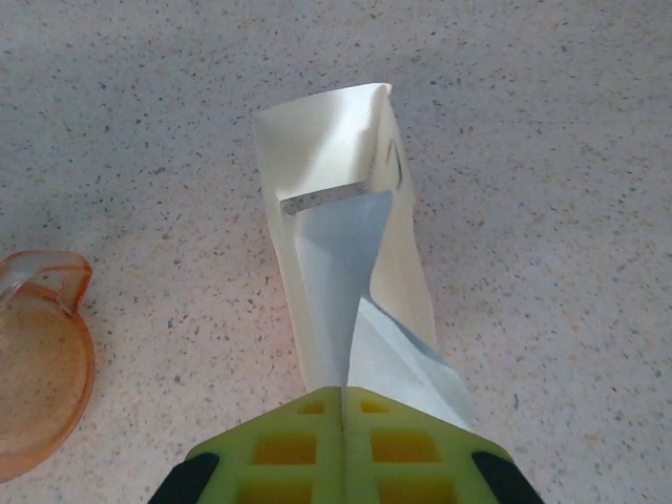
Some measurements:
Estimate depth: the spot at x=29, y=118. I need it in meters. 0.265
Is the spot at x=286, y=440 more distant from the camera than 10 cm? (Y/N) N
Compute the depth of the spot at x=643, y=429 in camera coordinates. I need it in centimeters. 23.1
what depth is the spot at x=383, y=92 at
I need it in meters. 0.153
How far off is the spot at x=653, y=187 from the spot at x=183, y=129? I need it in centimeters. 30.8
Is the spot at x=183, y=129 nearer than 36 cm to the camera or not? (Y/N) Y
